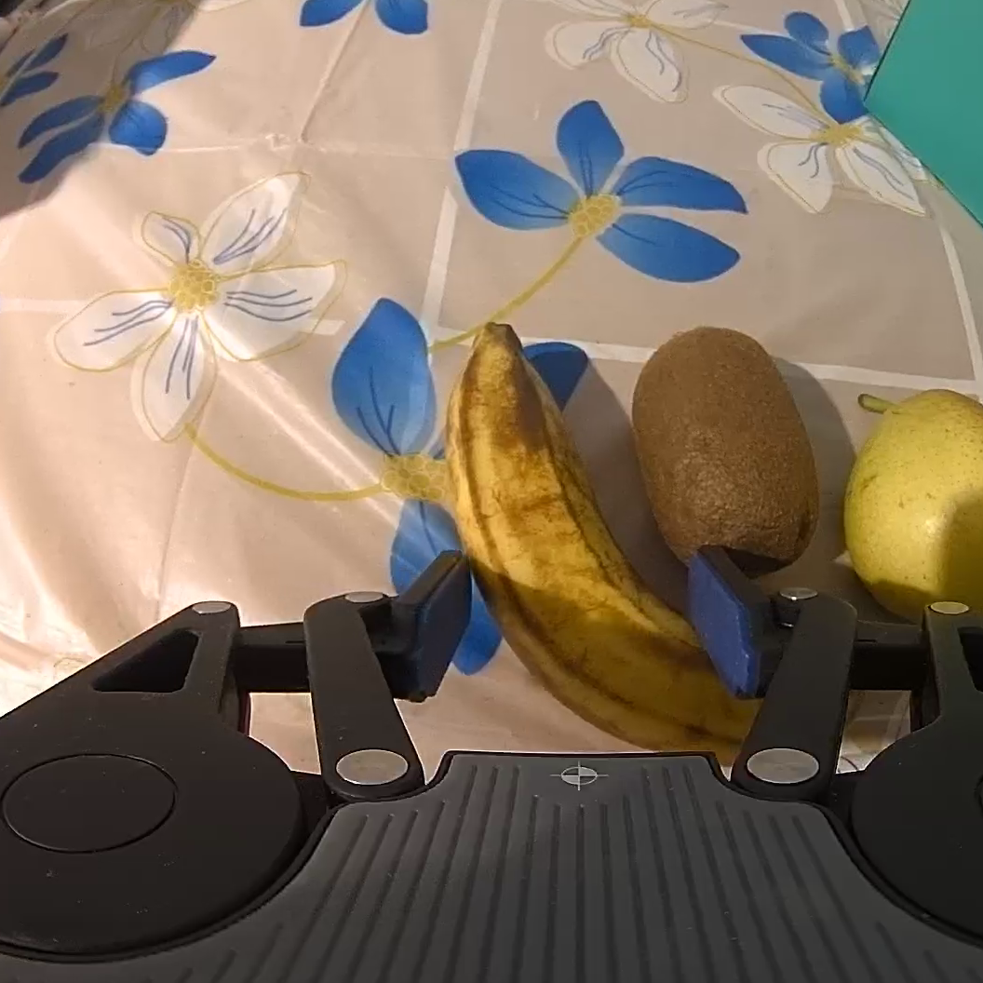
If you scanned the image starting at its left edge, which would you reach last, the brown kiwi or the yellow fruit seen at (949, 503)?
the yellow fruit

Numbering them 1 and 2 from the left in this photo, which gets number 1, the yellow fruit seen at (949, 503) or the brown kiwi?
the brown kiwi

